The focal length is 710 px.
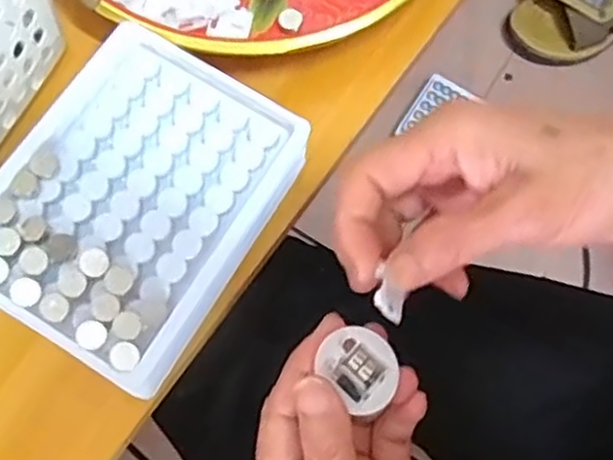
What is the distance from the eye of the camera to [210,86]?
1.024 ft

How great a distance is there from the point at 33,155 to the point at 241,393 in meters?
0.282

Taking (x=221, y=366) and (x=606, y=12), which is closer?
(x=221, y=366)

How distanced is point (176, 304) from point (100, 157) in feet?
0.234

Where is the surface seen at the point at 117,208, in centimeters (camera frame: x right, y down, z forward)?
(-7.8, -0.9, 29.1)

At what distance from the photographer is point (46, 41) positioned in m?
0.320

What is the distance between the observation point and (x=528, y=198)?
0.806ft

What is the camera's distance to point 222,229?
29.2cm

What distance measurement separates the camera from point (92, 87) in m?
0.307

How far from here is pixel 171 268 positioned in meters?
0.285

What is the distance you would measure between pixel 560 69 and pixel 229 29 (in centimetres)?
66.3

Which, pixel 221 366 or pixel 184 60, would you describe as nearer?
pixel 184 60

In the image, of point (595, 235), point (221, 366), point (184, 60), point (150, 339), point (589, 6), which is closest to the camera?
point (595, 235)

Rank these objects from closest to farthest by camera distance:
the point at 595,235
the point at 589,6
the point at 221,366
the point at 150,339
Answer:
the point at 595,235 → the point at 150,339 → the point at 221,366 → the point at 589,6

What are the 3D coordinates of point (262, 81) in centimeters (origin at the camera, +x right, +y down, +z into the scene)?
(-2.2, -7.2, 34.5)

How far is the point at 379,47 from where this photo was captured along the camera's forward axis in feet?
1.152

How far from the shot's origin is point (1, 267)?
274 mm

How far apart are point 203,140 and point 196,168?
0.044ft

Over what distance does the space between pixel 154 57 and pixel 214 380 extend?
0.898 ft

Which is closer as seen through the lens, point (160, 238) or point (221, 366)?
point (160, 238)

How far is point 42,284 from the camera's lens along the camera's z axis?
0.900 ft

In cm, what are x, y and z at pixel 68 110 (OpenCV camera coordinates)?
(-10.1, -5.1, 30.1)

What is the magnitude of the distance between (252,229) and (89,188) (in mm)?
70
